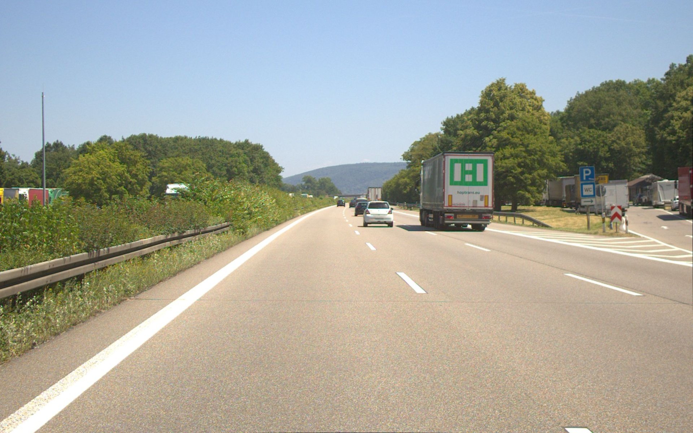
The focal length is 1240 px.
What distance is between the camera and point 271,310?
1691cm

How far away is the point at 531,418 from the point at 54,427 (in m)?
3.30

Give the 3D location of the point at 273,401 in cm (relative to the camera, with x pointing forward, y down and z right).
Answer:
(927, 141, -53)

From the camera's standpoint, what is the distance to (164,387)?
32.7 ft

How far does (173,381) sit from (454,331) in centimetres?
491

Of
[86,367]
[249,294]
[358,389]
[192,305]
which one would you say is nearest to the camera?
[358,389]

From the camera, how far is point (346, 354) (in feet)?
39.8

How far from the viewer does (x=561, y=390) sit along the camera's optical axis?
9987 millimetres

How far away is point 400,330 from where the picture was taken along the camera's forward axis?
1443 centimetres

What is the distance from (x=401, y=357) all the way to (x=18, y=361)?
3.60 m

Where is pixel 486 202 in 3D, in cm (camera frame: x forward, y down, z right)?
(6107, -48, 702)

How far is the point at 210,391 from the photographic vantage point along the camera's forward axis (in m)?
9.84

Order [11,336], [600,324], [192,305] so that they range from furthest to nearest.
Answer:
[192,305] > [600,324] > [11,336]

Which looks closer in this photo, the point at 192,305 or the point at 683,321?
the point at 683,321

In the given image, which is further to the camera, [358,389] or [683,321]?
[683,321]

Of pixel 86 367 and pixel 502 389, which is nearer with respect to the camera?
pixel 502 389

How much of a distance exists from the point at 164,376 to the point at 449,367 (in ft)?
8.56

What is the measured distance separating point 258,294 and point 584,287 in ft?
20.4

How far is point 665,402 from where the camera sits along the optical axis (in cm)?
945

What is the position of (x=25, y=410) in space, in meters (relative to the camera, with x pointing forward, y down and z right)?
(8.78, 1.40, -2.26)

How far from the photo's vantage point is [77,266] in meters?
17.1

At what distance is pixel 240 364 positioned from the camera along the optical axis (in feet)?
37.4

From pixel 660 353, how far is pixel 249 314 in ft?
19.0
